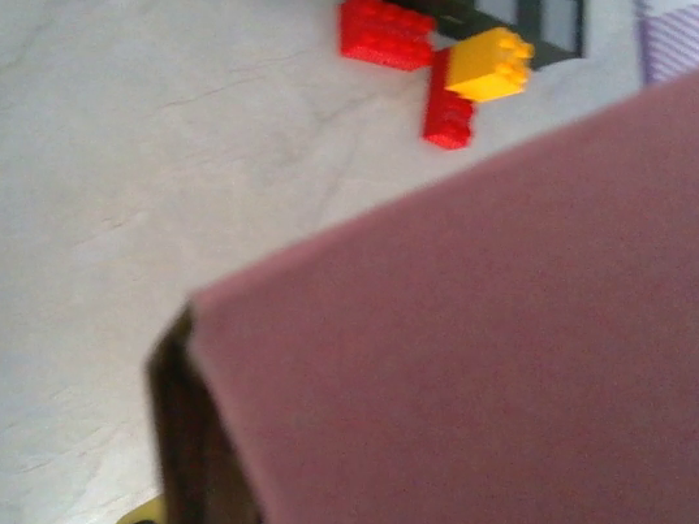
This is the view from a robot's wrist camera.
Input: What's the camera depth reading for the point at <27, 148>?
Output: 21.4 centimeters.
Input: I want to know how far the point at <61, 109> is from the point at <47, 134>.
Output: 1.3 centimeters.
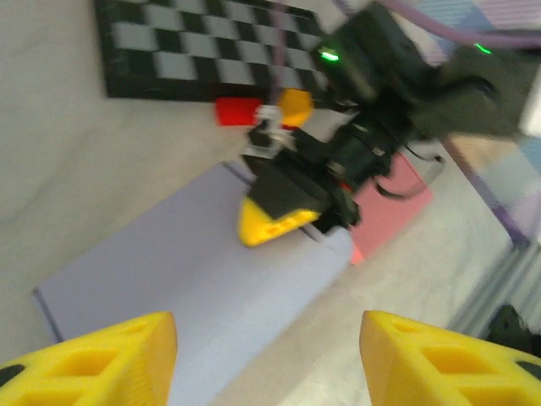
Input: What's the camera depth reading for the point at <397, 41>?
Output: 25.0 centimeters.
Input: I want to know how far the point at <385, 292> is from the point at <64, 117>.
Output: 44.1 centimeters.
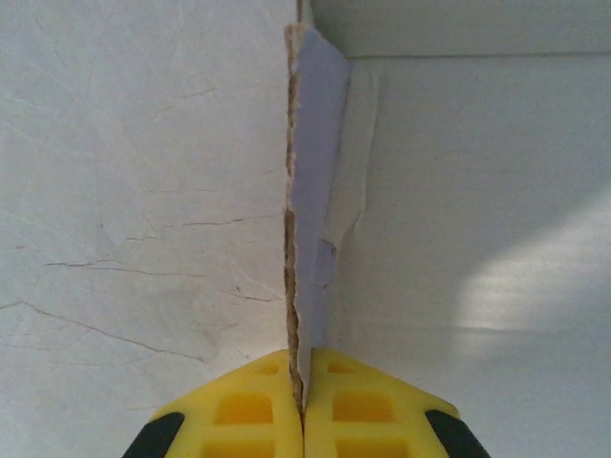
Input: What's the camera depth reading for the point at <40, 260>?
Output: 11.1 centimeters.
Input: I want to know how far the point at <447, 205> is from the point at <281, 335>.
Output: 5.8 centimeters.
